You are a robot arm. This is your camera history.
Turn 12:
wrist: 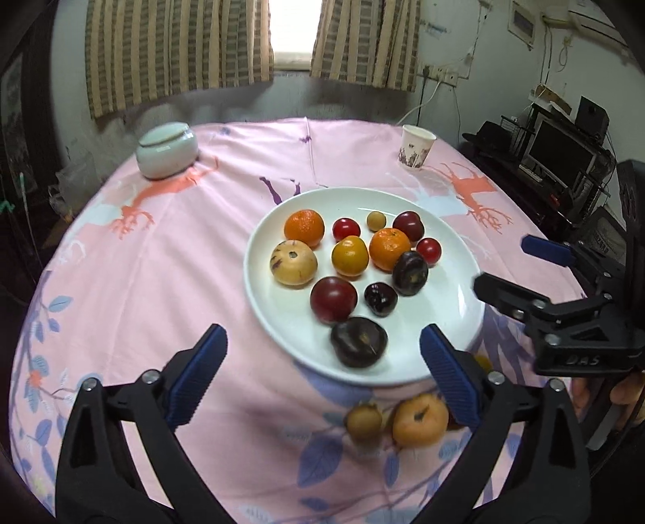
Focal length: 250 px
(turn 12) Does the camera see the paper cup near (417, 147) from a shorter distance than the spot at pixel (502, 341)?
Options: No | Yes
No

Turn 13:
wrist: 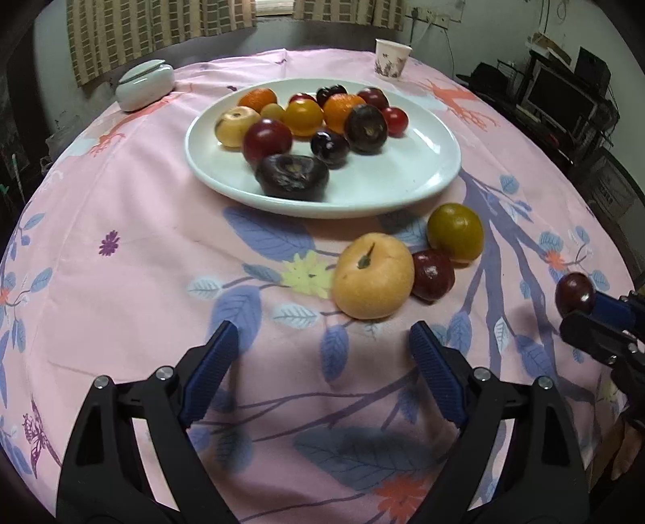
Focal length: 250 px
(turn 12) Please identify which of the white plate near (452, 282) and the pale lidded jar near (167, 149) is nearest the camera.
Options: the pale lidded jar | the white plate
the white plate

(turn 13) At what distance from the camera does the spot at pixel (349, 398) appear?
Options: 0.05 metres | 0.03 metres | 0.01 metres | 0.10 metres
0.10 metres

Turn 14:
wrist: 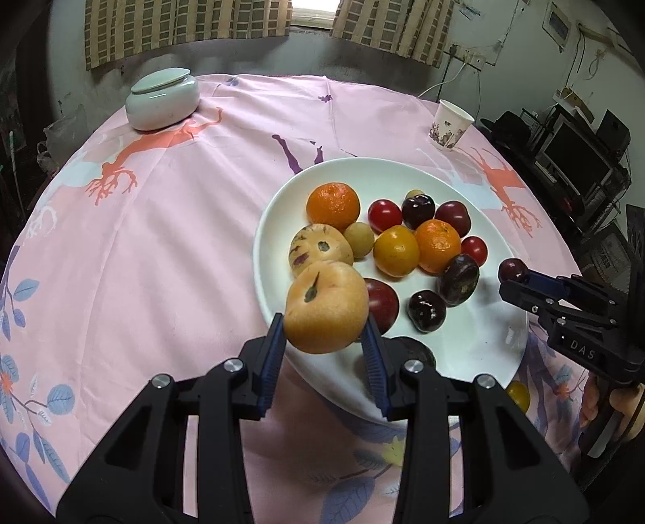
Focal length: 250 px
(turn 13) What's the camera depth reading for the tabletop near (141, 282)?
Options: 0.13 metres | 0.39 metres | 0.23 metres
0.13 metres

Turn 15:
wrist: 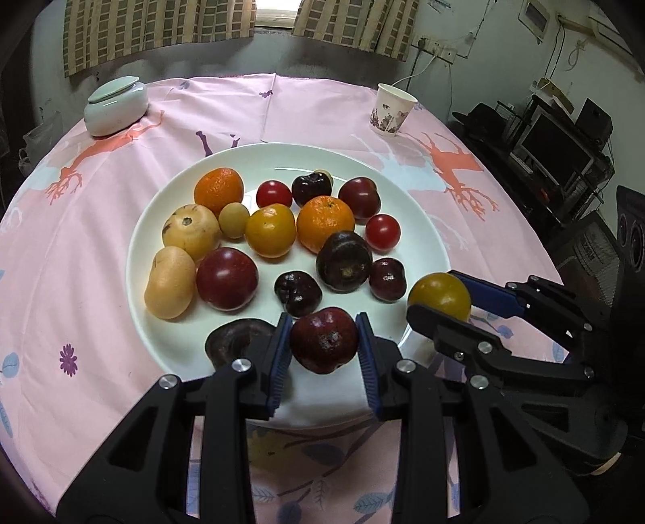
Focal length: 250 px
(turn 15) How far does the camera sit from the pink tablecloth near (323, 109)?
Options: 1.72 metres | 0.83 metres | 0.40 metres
0.40 metres

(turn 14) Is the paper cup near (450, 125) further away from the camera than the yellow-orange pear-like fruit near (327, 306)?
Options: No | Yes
Yes

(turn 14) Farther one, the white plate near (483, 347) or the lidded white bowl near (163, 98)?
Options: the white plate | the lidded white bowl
the lidded white bowl

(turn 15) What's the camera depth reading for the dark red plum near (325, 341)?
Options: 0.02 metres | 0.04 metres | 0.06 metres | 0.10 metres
0.10 metres

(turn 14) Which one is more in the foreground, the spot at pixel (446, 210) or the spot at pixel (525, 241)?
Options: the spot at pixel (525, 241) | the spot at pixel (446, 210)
the spot at pixel (446, 210)

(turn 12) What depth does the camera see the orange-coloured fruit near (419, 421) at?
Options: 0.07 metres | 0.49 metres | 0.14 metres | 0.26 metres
0.14 metres

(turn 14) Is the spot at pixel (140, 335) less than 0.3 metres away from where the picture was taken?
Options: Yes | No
Yes

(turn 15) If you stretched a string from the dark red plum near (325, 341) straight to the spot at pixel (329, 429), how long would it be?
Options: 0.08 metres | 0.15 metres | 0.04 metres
0.08 metres

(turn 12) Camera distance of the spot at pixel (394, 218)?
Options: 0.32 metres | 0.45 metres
0.32 metres

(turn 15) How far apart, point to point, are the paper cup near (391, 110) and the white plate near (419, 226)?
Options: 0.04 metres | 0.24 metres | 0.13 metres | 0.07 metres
0.24 metres

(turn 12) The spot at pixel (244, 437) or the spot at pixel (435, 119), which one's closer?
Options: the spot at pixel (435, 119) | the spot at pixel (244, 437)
the spot at pixel (244, 437)

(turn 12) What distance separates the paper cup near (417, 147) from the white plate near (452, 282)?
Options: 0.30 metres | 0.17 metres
0.30 metres

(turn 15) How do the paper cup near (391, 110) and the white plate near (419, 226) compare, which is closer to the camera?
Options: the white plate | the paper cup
the white plate

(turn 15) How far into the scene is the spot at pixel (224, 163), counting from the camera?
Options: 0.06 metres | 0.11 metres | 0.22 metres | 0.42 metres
0.22 metres

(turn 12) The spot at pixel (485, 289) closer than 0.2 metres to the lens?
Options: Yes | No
Yes

